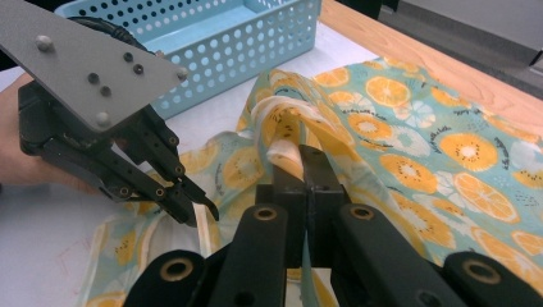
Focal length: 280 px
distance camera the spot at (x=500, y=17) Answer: It's roughly 128.6 centimetres from the lens.
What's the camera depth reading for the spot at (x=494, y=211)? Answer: Roughly 22.8 centimetres.
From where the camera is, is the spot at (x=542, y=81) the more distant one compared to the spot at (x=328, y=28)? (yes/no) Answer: Yes.
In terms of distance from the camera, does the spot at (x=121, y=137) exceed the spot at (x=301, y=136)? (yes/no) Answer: Yes.
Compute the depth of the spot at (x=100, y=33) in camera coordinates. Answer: The camera is 13.2 centimetres from the spot at (x=100, y=33).
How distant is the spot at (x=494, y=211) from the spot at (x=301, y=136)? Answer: ~20.8 centimetres
